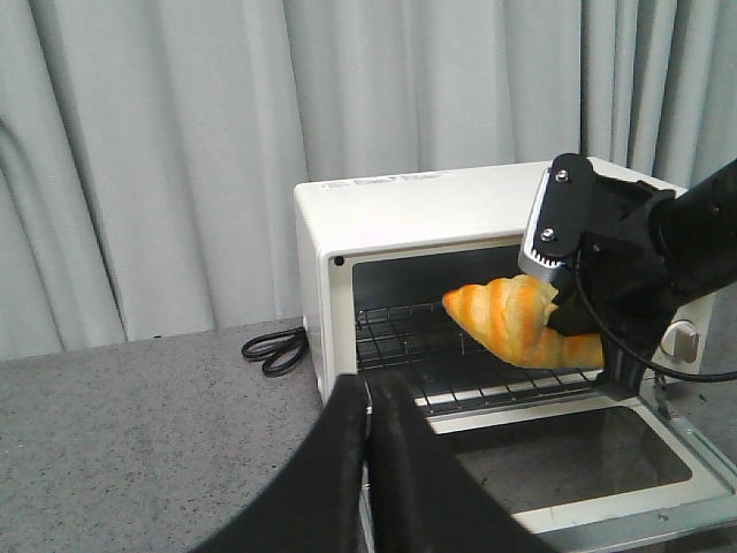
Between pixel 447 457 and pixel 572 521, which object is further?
pixel 572 521

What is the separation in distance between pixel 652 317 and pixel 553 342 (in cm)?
9.2

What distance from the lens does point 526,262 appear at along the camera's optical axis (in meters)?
0.33

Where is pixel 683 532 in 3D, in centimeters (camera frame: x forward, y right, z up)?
(37.9, 20.8, -18.5)

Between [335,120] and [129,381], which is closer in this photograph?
[129,381]

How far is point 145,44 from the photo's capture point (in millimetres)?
604

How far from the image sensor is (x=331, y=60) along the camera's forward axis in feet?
2.22

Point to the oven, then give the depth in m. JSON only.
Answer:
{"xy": [403, 220], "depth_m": 0.472}

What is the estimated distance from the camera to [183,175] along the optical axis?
664mm

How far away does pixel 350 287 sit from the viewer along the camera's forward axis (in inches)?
17.50

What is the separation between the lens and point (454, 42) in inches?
26.86

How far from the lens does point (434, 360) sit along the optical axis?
563 mm

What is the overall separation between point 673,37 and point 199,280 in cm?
69.9

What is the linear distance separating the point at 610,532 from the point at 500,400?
14.2 cm

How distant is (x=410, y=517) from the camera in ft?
0.22

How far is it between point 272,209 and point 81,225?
0.21 meters

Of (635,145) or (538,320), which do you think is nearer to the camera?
(538,320)

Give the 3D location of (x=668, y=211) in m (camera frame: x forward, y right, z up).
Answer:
(0.304, 0.159, 0.022)

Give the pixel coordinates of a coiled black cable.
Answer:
[273, 349]

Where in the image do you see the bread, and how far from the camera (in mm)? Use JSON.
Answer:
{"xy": [518, 324], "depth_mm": 422}
